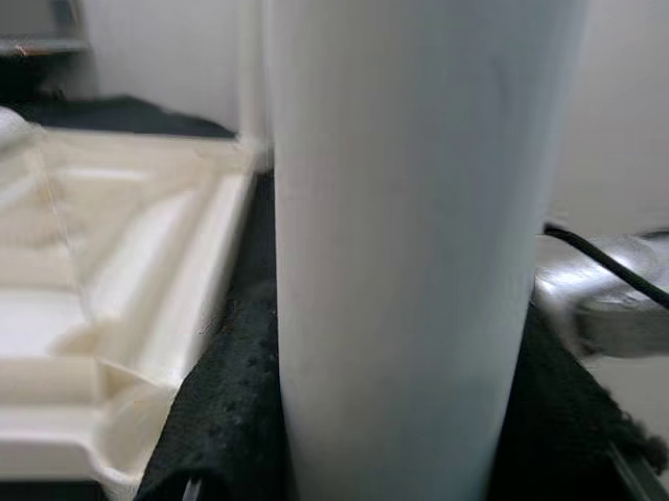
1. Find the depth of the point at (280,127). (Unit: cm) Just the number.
6.2
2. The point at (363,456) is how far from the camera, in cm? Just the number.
5.7
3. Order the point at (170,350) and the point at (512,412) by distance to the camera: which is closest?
point at (512,412)
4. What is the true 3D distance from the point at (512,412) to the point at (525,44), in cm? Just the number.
5.0
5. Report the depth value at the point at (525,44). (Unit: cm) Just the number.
5.1
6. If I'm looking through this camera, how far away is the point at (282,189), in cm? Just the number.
6.1
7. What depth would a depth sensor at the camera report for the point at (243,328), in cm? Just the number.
6.9
